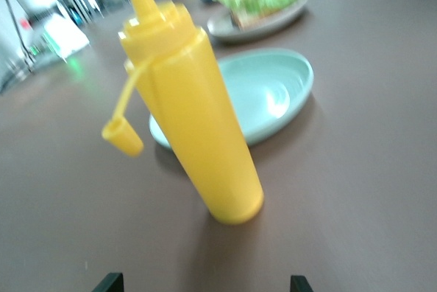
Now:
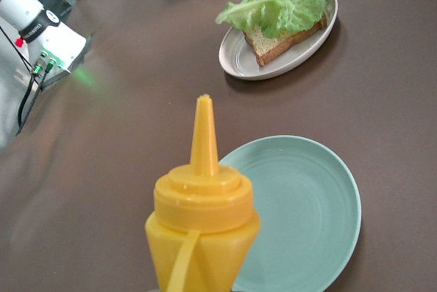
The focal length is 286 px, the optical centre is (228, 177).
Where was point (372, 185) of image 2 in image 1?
[325, 82]
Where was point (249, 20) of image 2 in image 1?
[237, 1]
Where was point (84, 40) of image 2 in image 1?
[87, 41]
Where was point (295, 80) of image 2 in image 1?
[269, 40]
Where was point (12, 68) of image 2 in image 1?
[6, 57]
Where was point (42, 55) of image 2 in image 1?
[42, 37]
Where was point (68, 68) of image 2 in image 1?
[64, 58]
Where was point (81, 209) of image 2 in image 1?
[47, 136]
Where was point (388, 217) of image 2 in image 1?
[336, 95]
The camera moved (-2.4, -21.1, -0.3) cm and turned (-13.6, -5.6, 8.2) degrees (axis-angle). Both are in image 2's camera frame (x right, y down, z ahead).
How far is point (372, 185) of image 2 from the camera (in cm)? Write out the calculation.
In image 1: (325, 82)
Lens distortion: small
Without the rotation = (325, 82) rotated by (13.6, 5.6, -8.2) degrees = (350, -26)
Disparity in y = -26 - 185 = -211 px
Pixels from centre = -26 - 177 = -203 px
Depth = (focal length × move down - pixels from centre × move ahead) / disparity = (286 × (-21.1) - (-203) × (-0.3)) / (-211) = (-6034.6 - 60.9) / (-211) = -6095.5 / (-211) = 28.9 cm
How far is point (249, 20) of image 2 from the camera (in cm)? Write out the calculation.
In image 1: (237, 1)
Lens distortion: small
Without the rotation = (237, 1) rotated by (13.6, 5.6, -8.2) degrees = (234, -113)
Disparity in y = -113 - 20 = -133 px
Pixels from centre = -113 - 177 = -290 px
Depth = (focal length × move down - pixels from centre × move ahead) / disparity = (286 × (-21.1) - (-290) × (-0.3)) / (-133) = (-6034.6 - 87) / (-133) = -6121.6 / (-133) = 46.0 cm
